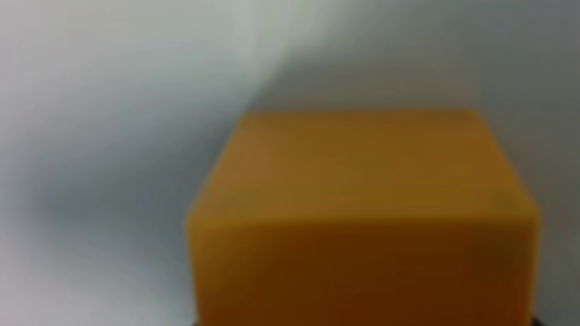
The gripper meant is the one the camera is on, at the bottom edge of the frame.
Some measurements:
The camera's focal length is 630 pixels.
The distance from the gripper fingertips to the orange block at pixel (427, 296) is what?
4.1 cm in a straight line.

